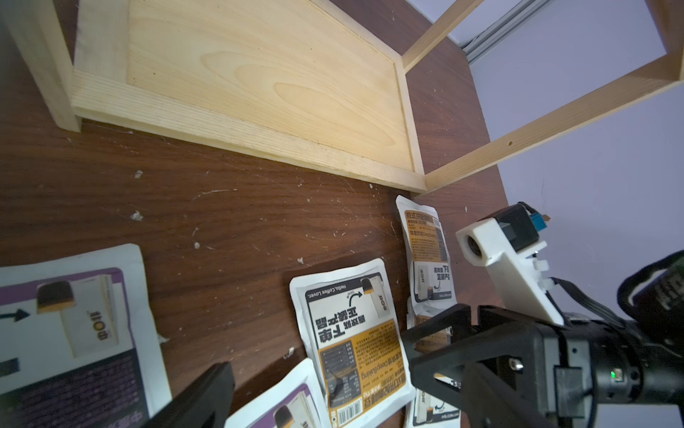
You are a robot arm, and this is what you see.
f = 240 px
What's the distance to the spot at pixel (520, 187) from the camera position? about 549 mm
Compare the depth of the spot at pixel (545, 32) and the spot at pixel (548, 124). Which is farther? the spot at pixel (545, 32)
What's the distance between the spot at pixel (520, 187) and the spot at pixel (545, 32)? about 305 mm
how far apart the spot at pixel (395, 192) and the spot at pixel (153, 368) about 254 mm
